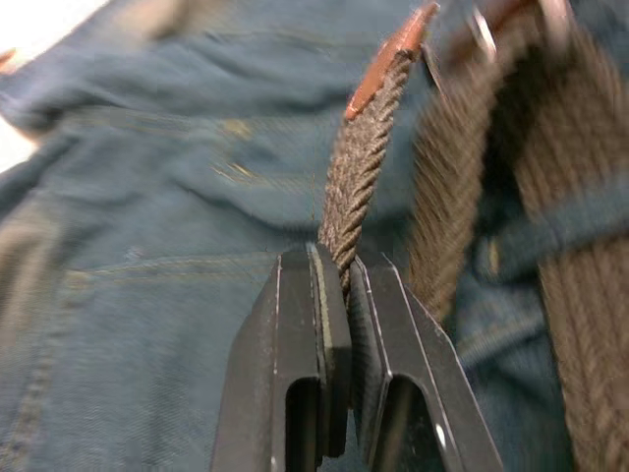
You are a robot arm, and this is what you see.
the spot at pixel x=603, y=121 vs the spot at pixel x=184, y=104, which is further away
The spot at pixel x=184, y=104.

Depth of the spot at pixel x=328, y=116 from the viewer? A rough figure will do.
Roughly 8 in.

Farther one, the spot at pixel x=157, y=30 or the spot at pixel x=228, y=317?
The spot at pixel x=157, y=30.

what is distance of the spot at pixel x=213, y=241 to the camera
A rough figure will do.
Roughly 7 in.

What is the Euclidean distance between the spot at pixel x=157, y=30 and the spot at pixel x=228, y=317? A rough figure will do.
Roughly 10 in.

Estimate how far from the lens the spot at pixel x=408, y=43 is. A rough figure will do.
Roughly 4 in.

